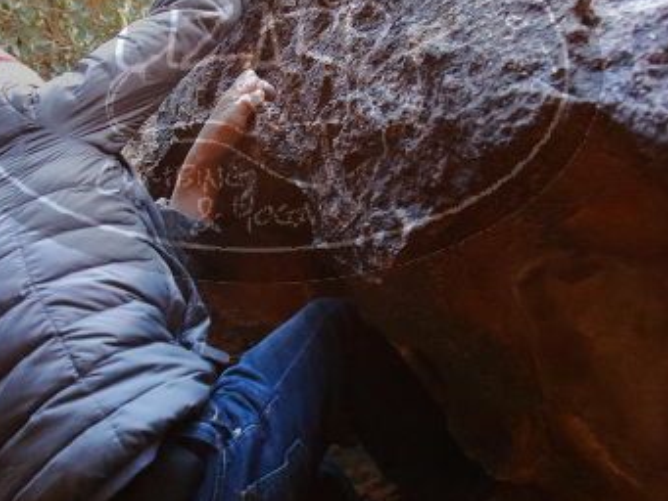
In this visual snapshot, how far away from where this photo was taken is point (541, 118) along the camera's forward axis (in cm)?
144

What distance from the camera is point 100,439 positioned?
5.62ft

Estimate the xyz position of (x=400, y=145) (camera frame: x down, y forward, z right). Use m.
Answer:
(-0.18, 1.71, 0.12)

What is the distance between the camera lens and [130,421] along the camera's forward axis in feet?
5.67

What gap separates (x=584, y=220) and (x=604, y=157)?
0.57 ft

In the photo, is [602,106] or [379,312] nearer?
[602,106]

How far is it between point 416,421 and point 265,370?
0.39 meters

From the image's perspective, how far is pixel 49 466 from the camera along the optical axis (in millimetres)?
1712

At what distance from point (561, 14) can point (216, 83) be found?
110cm

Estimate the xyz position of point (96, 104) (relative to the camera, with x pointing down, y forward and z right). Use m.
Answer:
(-0.32, 2.09, -0.53)

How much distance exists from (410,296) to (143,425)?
1.96 feet

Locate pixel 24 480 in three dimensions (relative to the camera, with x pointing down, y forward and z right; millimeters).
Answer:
(434, 1744, -584)

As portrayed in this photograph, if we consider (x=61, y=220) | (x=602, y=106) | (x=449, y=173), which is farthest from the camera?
(x=61, y=220)

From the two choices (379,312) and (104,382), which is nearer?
(104,382)

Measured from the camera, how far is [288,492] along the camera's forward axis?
6.39 feet

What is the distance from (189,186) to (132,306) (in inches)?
19.4

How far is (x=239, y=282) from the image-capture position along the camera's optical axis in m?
2.62

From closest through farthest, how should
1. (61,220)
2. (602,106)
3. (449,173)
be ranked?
(602,106) < (449,173) < (61,220)

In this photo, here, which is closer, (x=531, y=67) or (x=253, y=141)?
(x=531, y=67)

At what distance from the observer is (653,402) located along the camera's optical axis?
5.45 feet

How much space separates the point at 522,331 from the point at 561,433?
0.22 metres

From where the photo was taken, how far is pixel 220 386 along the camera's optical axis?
1985mm

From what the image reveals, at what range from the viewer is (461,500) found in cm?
213
